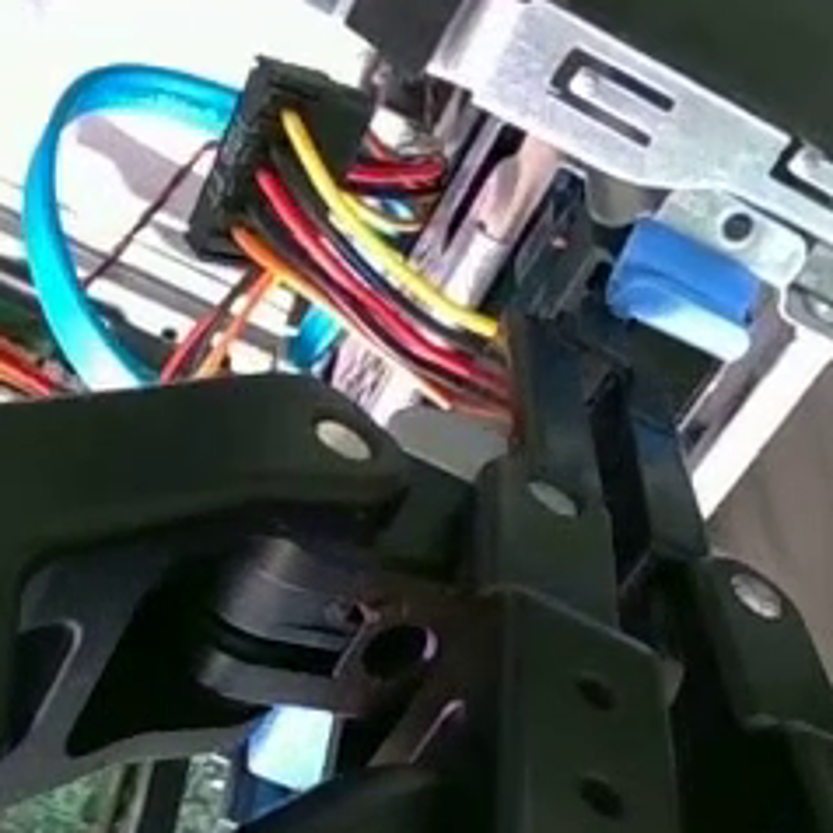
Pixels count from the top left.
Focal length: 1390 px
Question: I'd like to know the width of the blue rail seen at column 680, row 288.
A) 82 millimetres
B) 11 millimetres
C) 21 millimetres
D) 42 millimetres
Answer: B) 11 millimetres

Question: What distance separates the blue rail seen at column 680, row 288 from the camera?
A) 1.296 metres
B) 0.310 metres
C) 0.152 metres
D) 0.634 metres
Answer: C) 0.152 metres

